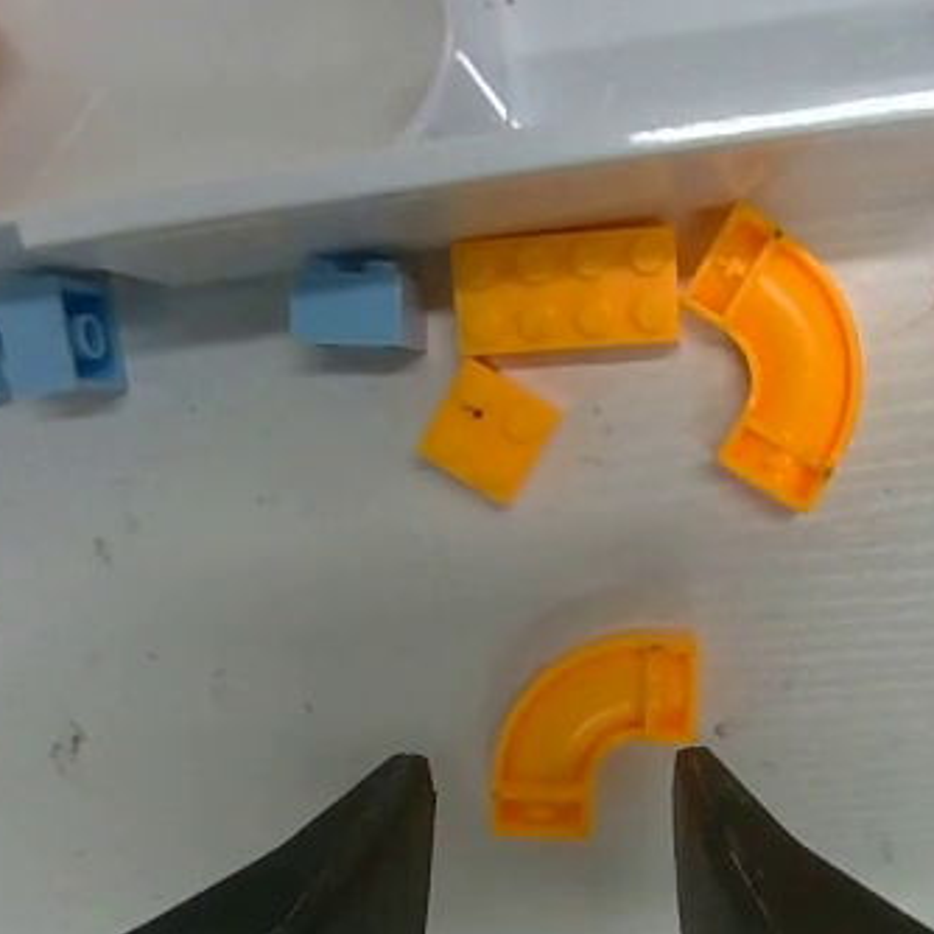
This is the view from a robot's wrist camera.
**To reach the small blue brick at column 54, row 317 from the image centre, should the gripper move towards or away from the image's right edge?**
away from

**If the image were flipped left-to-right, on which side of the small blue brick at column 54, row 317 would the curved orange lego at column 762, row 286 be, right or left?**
left

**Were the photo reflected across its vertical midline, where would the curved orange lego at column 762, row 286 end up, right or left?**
left

